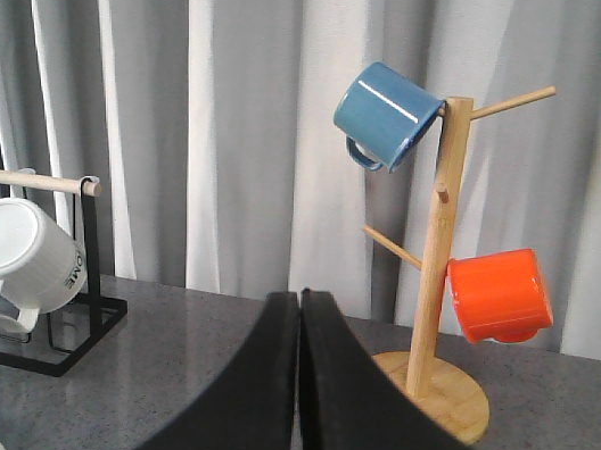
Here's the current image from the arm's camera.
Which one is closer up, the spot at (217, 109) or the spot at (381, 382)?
The spot at (381, 382)
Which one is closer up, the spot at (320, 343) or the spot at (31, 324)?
The spot at (320, 343)
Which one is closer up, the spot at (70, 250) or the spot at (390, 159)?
The spot at (390, 159)
